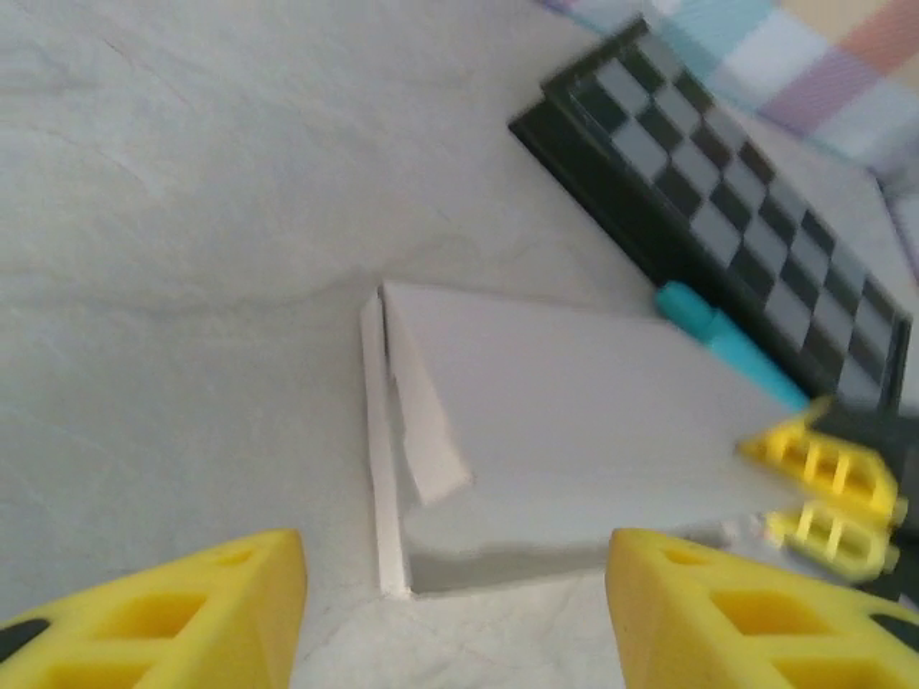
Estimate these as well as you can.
Should a rope on the board at column 718, row 201 be pulled leftwards to centre it in the frame?
(A) yes
(B) no
=> A
Would cropping away the left half of the photo leave the part of the board at column 718, row 201 in it?
(A) yes
(B) no
=> A
